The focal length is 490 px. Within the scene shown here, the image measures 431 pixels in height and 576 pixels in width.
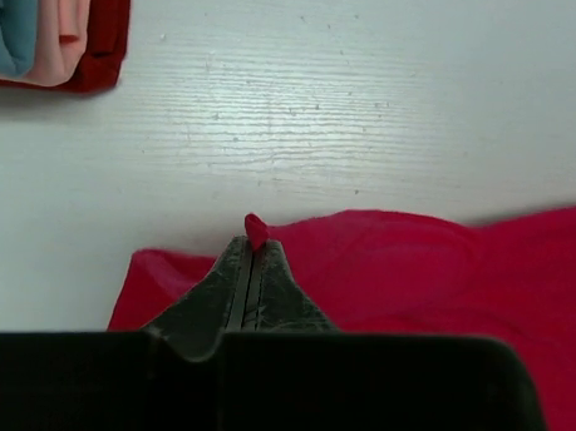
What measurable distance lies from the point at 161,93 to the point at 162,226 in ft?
0.29

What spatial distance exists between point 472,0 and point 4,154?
33.0 cm

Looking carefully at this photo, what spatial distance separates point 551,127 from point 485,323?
5.78 inches

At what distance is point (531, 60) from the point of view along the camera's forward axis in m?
0.34

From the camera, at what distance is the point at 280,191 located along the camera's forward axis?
1.088 feet

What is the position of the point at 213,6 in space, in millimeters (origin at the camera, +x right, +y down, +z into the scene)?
(-49, -137, 317)

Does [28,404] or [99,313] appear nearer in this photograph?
[28,404]

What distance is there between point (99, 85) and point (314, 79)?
138 millimetres

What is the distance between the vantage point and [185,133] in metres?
0.32

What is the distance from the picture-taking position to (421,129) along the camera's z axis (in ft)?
1.11

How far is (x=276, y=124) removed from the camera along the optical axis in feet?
1.07

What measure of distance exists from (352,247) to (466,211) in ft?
0.29

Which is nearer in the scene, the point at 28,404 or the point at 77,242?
the point at 28,404

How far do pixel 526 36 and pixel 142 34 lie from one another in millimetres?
263

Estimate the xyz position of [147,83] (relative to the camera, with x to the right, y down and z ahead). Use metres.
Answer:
(-0.092, -0.087, 0.316)

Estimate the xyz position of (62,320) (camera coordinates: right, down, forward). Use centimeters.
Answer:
(-15.0, 6.9, 32.4)

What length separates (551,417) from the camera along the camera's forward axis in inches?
14.49

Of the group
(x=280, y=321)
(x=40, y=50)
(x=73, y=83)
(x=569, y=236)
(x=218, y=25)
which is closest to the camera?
(x=280, y=321)

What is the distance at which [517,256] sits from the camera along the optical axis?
347mm

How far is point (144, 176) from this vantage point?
1.055 feet

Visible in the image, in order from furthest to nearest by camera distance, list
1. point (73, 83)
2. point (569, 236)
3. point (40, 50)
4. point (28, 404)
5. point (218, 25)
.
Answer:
point (569, 236)
point (218, 25)
point (73, 83)
point (40, 50)
point (28, 404)

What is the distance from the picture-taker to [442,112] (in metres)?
0.34

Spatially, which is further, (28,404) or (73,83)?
(73,83)
